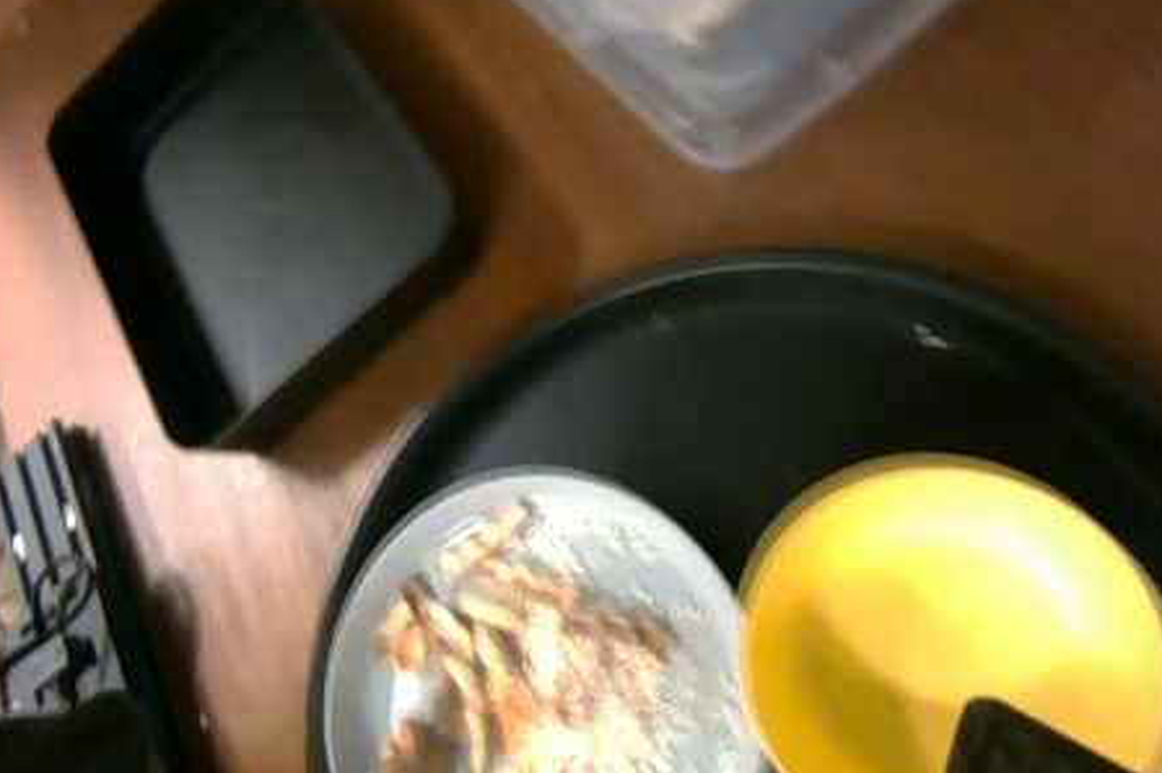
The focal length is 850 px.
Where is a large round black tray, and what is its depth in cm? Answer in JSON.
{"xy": [745, 372], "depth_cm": 33.4}
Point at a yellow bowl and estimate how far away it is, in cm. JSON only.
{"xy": [942, 590], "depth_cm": 27.3}
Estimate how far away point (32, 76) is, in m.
0.588
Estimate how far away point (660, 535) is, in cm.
32.9
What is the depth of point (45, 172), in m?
0.560
